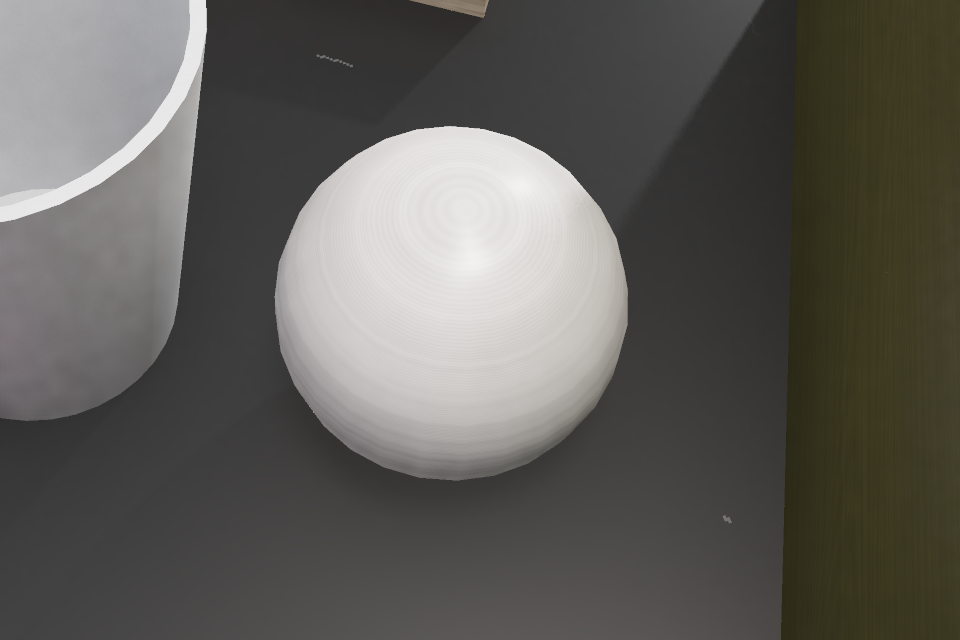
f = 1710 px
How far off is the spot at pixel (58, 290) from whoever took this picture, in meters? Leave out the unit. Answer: 0.320
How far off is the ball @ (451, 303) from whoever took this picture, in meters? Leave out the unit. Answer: 0.323
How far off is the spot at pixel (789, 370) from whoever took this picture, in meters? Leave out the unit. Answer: 0.399
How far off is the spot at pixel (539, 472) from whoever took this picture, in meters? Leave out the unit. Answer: 0.384
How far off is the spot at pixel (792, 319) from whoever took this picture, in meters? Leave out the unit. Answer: 0.404
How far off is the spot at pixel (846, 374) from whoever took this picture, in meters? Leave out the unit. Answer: 0.341
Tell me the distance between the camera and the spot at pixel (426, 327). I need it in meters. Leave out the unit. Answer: 0.324
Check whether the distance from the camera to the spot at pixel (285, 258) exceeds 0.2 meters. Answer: Yes.
